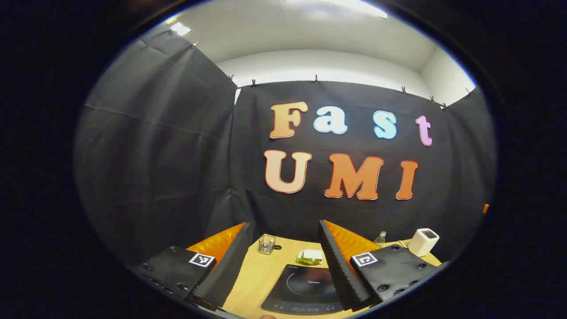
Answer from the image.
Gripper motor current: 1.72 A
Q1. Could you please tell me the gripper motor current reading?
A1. The gripper motor current is 1.72 A.

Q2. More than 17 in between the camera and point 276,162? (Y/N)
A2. Y

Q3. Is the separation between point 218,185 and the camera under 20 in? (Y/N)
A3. N

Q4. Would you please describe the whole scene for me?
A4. A gripper with black and orange fingers reaches over a wooden table holding a flat black appliance, a clear glass, a white box-like item and a few other small things. Dark curtains surround the table, and colourful letters are fixed to the one at the back. Above them are a white wall and ceiling with lights.

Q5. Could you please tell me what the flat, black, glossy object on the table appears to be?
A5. An induction cooktop

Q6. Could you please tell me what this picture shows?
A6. It is a fisheye view from a gripper facing a tabletop with several items on it, in front of a dark cloth backdrop.

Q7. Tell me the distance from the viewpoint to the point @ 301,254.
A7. 24.2 in

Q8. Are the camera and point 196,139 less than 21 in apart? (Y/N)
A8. N

